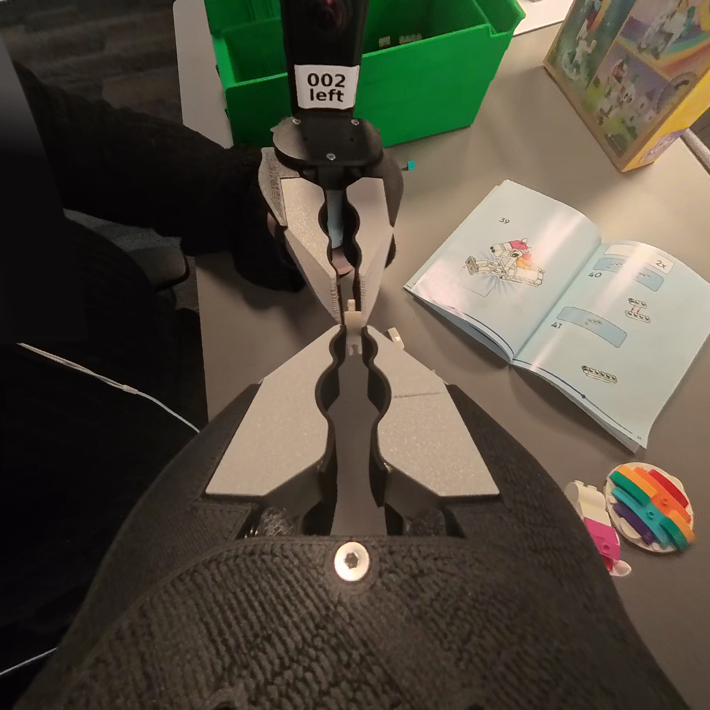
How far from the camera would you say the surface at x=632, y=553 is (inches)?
about 9.1 inches

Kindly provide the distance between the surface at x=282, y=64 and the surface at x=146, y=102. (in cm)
about 179.1 centimetres

